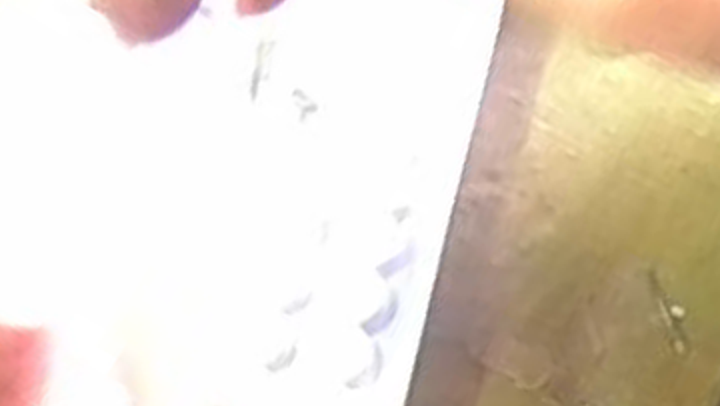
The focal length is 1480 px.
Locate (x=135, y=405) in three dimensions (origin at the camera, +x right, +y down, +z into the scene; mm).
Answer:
(-29, 26, 195)

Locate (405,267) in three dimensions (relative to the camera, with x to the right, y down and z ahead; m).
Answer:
(0.009, 0.013, 0.290)

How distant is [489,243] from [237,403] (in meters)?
0.064

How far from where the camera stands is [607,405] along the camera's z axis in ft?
0.963

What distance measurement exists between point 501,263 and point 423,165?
2.9 cm

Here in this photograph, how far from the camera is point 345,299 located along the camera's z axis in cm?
28.8

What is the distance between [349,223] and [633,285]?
6.0 centimetres

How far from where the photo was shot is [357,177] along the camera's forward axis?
29.5 cm

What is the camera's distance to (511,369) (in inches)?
11.71

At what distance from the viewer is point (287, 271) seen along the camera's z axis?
0.291 meters

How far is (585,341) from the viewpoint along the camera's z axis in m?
0.298

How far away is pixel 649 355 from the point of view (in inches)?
11.67

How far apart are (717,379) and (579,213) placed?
0.148 ft

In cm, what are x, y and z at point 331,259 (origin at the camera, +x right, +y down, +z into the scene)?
(-0.6, 1.1, 29.1)

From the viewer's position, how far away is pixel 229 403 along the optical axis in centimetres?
28.1

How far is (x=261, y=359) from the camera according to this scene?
28.5 cm

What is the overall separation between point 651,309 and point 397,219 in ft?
0.184

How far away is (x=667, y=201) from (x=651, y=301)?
2.2cm
